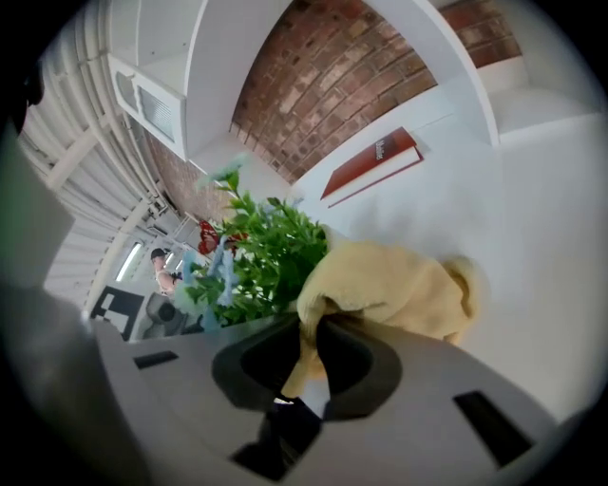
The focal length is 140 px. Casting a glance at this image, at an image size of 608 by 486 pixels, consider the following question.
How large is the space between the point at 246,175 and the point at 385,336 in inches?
27.91

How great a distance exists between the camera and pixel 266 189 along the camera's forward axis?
63.9 cm

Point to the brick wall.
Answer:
[332,75]

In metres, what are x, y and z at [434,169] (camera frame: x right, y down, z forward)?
(0.208, -0.119, 0.176)

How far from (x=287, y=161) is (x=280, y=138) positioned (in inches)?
5.06

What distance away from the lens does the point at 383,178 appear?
10.61 inches

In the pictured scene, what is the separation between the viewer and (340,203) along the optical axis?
0.359 metres

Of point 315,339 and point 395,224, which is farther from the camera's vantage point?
point 395,224

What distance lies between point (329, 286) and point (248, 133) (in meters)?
0.841

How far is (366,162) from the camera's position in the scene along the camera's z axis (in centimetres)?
30.2

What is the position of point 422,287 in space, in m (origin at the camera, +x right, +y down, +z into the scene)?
(0.094, 0.038, 0.097)

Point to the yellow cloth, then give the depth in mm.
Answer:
(400, 284), 99 mm

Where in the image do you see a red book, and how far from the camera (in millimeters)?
[370,165], 277 millimeters

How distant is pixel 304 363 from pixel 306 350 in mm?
15

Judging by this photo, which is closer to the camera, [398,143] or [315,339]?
[315,339]

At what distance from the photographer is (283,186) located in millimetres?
696

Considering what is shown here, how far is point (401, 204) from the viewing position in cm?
19.9

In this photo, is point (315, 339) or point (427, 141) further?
point (427, 141)

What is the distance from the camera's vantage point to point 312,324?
9.2 cm

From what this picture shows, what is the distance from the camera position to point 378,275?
0.099 m
